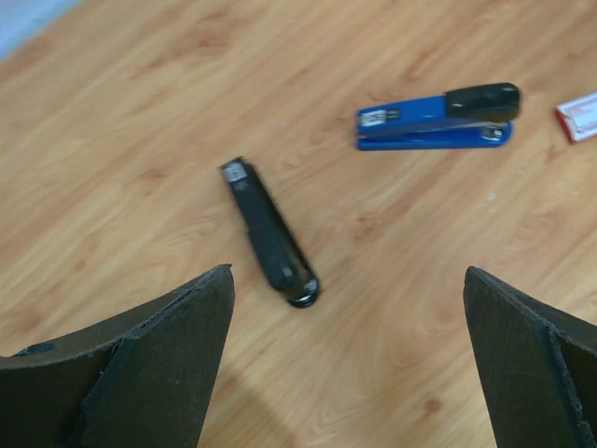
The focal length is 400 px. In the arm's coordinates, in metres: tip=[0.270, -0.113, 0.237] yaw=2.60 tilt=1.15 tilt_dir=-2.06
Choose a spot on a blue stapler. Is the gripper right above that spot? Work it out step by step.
Blue stapler: at (461, 119)
Going straight down, the gripper lands at: (375, 311)
Error right in the image ≈ 0.077 m
Error up in the image ≈ 0.159 m
Image right, in the arm's axes = (cos(yaw), sin(yaw)) = (cos(2.60), sin(2.60)) = (-0.857, 0.516)
Image up, in the arm's axes = (-sin(yaw), cos(yaw)) = (-0.516, -0.857)
Move = error right · image right + error up · image up = 0.077 · (-0.857, 0.516) + 0.159 · (-0.516, -0.857) = (-0.148, -0.097) m
New position = tip + move = (0.270, -0.113) + (-0.148, -0.097) = (0.122, -0.210) m
Length of the move = √((-0.148)² + (-0.097)²) = 0.177 m
Lined up (within 0.02 m)? 0.177 ≥ 0.02, so no
